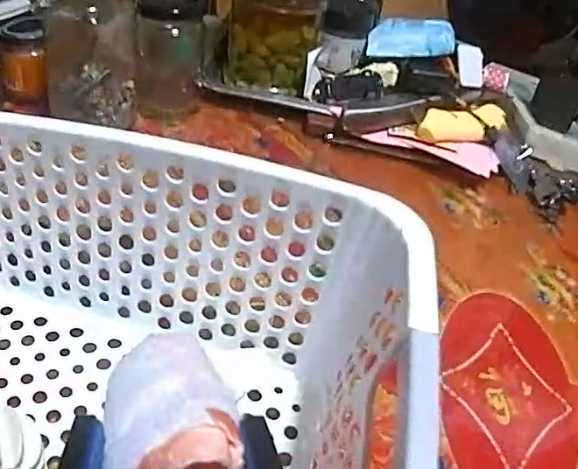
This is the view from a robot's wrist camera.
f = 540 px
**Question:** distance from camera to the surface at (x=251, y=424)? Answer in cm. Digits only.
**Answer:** 11.1

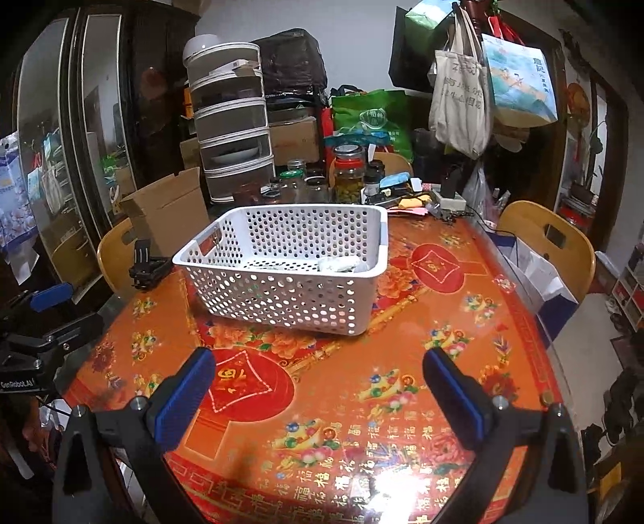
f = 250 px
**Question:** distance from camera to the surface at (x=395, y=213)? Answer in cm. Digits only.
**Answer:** 66.4

